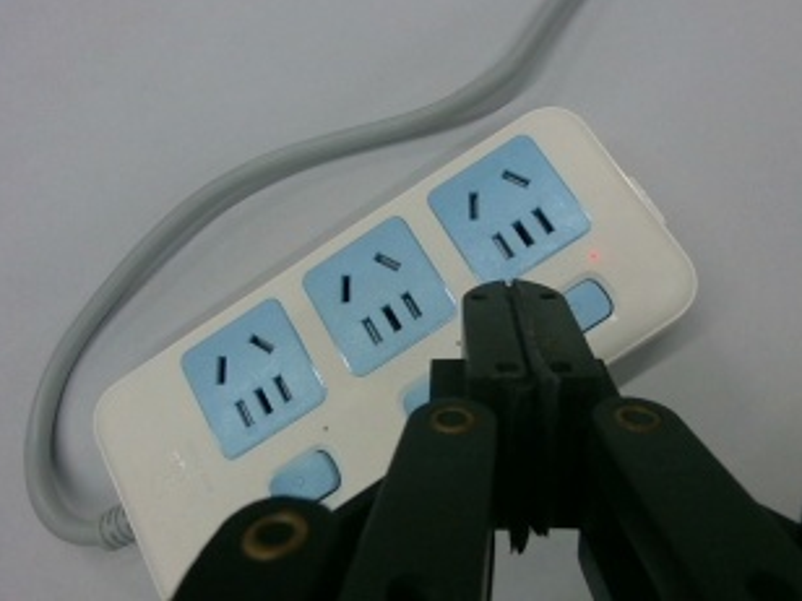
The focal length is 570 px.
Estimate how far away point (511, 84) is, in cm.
19.5
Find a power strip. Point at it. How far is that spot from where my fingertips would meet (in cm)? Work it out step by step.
Where the fingertips would meet: pixel (511, 326), depth ~ 11.4 cm
Power strip: pixel (282, 391), depth ~ 15.5 cm
Ahead = object depth - fingertip depth = 15.5 - 11.4 = 4.1 cm
Right of the fingertips ~ -5.9 cm
Down from the fingertips ~ 2.1 cm
Straight-line distance = sqrt(ahead**2 + right**2 + down**2) = sqrt(4.1**2 + (-5.9)**2 + 2.1**2) = 7.5 cm
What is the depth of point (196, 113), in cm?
21.3
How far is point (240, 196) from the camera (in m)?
0.203
